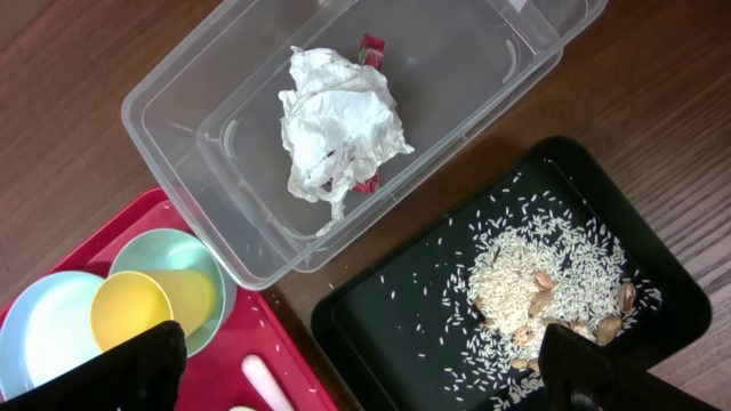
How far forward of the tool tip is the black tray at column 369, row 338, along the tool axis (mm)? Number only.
194
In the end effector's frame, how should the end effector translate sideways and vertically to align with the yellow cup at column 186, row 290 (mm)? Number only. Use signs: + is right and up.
[-153, -129]
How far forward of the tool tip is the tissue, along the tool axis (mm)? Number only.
241
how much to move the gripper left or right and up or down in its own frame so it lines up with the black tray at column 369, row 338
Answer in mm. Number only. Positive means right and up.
[6, -190]
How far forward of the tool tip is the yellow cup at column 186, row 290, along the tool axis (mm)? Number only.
186
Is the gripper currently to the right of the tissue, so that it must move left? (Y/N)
Y
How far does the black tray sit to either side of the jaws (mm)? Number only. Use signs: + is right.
6
